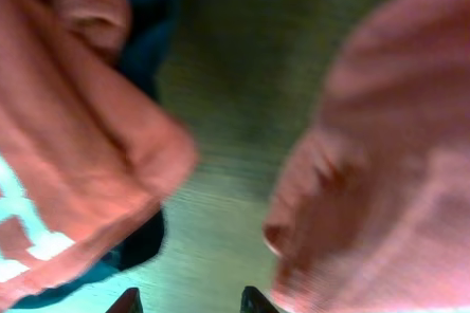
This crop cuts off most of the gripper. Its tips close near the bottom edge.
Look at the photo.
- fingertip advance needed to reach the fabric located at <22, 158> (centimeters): 4
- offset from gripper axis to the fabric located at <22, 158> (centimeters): 6 left, 3 up
